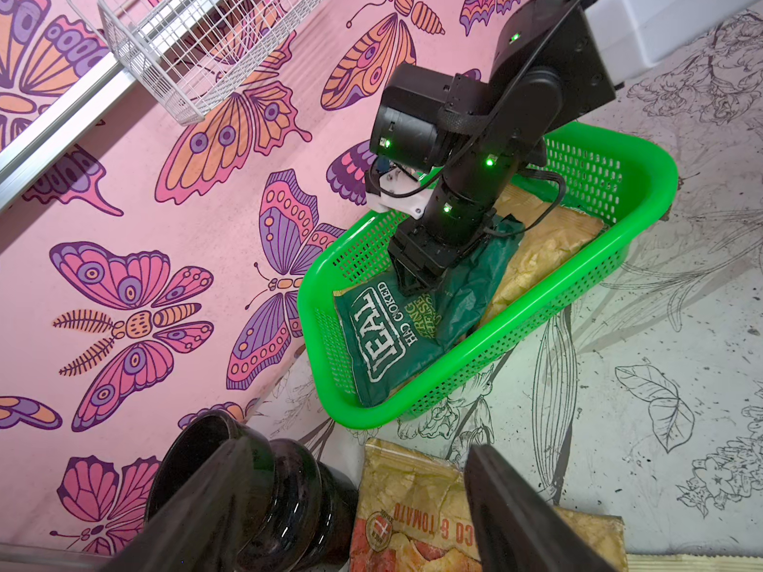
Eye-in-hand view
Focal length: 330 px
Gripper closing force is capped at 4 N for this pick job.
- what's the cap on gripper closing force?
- 4 N
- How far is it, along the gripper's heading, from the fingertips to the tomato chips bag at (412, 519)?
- About 10.8 cm
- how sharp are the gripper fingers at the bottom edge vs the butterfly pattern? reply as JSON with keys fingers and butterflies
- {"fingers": "blurry", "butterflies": "fairly sharp"}
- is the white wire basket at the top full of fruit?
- No, no fruit is visible in the wire basket.
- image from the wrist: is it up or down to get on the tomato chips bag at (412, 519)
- Down
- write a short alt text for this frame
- A black robot arm reaches into a bright green plastic basket of snack packets in front of a butterfly-patterned backdrop.
